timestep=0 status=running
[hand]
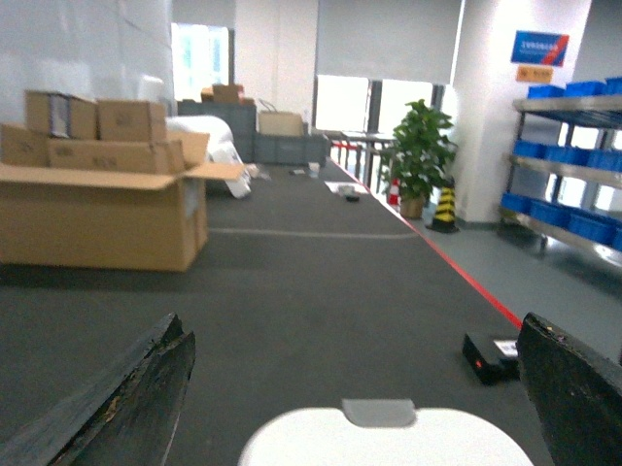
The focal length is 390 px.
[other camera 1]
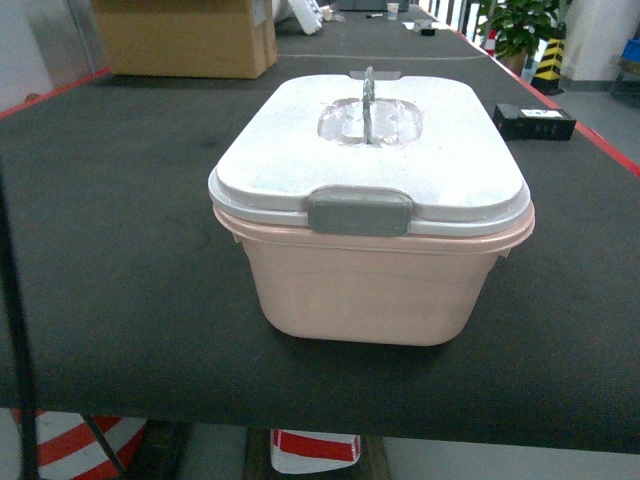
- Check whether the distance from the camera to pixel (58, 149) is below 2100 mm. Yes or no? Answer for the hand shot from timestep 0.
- Yes.
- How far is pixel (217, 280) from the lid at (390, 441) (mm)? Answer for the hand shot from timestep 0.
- Roughly 739 mm.
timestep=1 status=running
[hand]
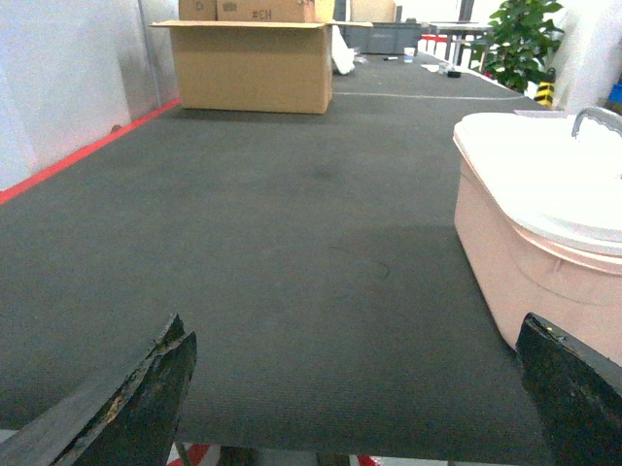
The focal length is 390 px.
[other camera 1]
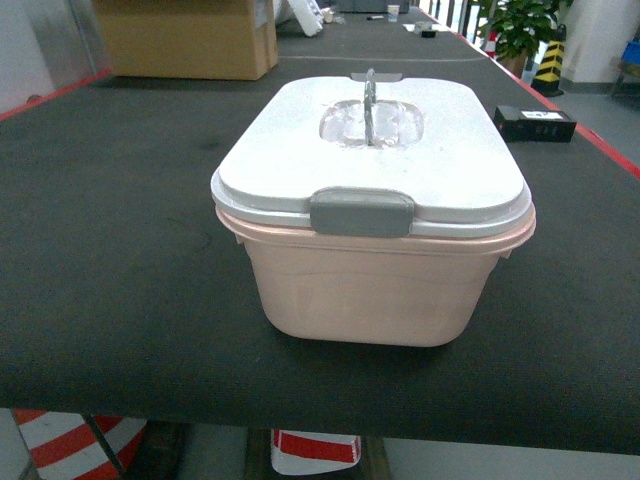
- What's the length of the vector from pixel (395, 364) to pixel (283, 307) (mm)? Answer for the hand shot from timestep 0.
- It comes to 289 mm.
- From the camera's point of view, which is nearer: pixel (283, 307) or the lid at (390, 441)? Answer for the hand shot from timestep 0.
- The nearer one is the lid at (390, 441).
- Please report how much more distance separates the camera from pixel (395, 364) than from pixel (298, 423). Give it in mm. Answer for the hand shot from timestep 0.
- Depth difference is 371 mm.
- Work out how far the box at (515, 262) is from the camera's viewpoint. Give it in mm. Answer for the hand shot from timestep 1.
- I'd estimate 337 mm.
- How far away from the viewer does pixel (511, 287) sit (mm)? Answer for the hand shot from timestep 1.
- 354 mm, roughly.
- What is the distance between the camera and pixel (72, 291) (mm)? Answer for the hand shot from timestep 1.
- Pixel (72, 291) sits about 456 mm away.
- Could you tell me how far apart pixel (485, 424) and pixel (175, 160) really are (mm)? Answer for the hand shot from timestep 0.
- ~993 mm
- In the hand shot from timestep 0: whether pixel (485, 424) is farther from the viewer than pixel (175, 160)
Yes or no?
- No.
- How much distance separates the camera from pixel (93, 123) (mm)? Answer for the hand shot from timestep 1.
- It's roughly 966 mm from the lens.
